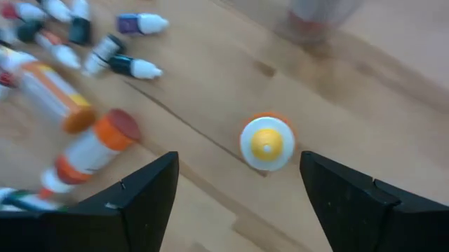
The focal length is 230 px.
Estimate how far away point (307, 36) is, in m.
0.202
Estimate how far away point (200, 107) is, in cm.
21.8
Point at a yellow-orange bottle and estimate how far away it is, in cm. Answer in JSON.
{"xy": [55, 97], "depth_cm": 21.1}
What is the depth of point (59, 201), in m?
0.244
